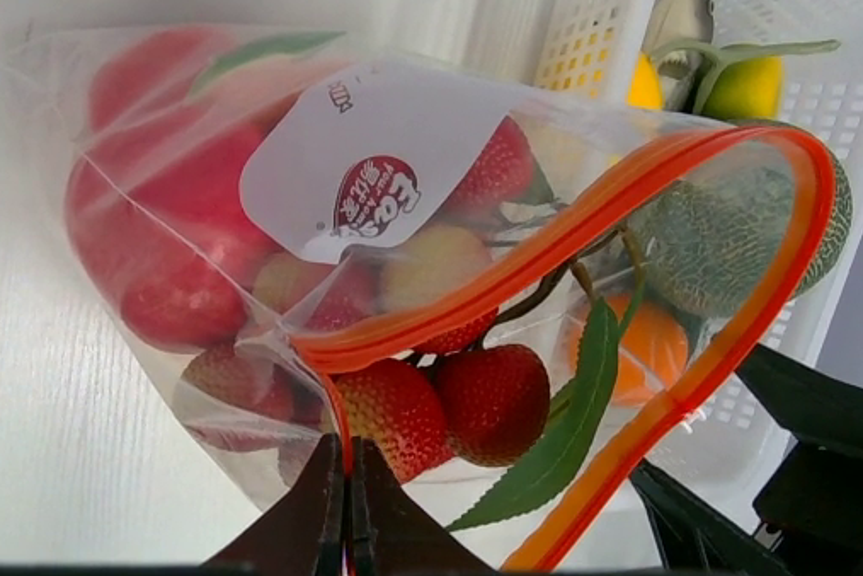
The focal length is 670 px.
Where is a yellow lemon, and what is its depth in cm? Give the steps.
Pixel: (746, 92)
Endpoints: (712, 88), (782, 88)
Apparent span = 782 - 712 = 70 px
Actual span ~ 4.6 cm
Depth = focal length * actual span / apparent span = 670 * 4.6 / 70 = 44.0 cm
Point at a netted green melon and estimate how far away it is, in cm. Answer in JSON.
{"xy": [708, 237], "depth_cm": 21.0}
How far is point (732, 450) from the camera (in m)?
0.495
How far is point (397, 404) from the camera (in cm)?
19.5
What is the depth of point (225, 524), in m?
0.396
